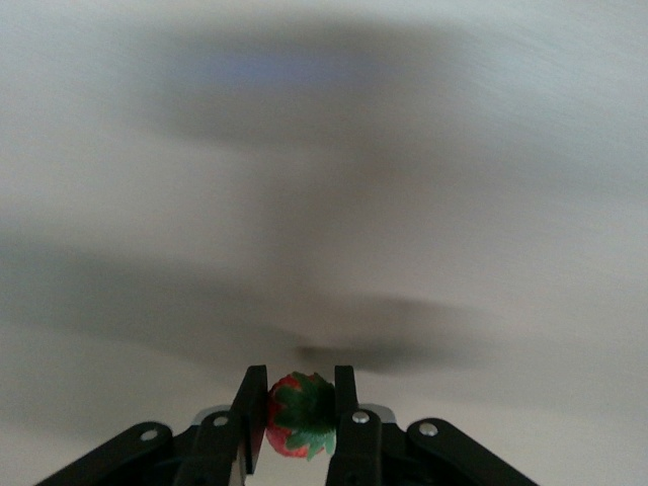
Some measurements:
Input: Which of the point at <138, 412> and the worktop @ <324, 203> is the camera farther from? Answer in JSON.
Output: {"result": "point at <138, 412>"}
